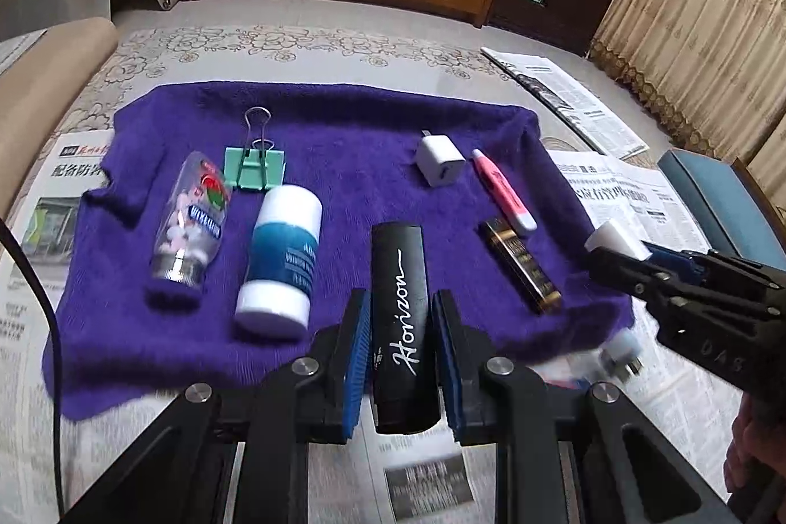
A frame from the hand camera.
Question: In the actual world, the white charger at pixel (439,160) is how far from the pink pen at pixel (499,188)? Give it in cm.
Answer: 5.7

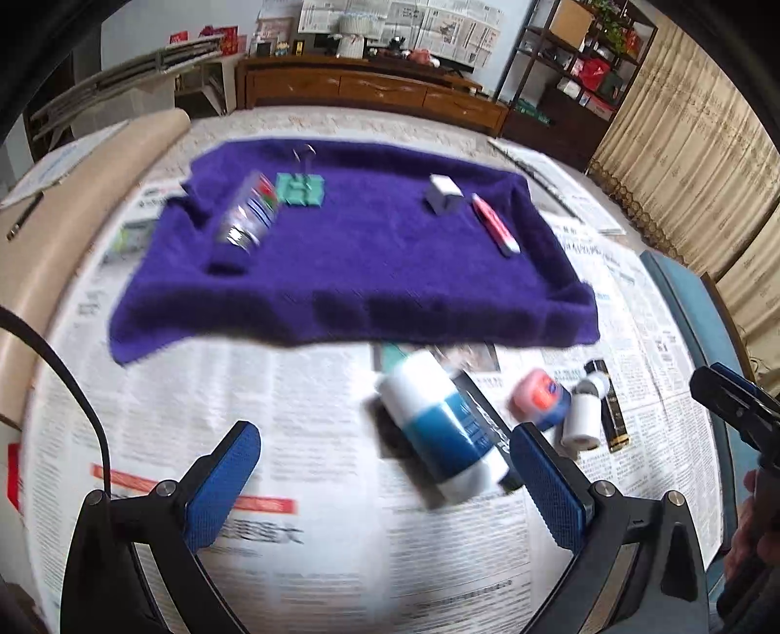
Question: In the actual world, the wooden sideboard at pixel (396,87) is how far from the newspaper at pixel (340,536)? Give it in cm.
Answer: 213.0

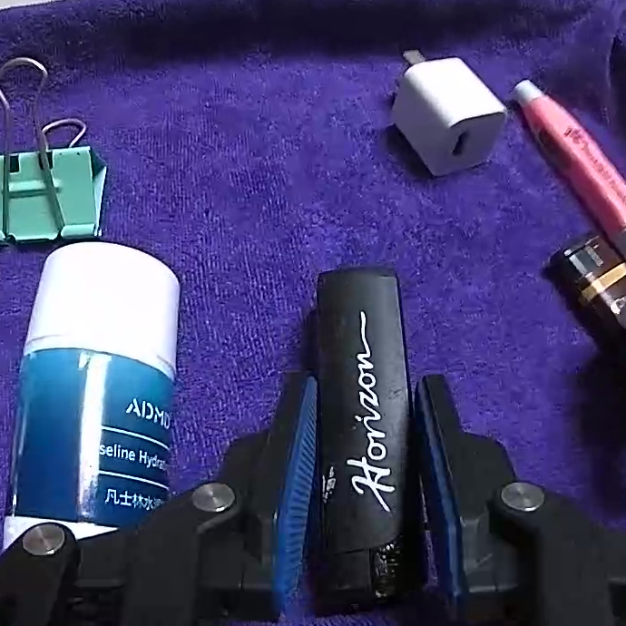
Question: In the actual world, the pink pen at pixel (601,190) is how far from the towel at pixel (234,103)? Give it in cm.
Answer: 13.3

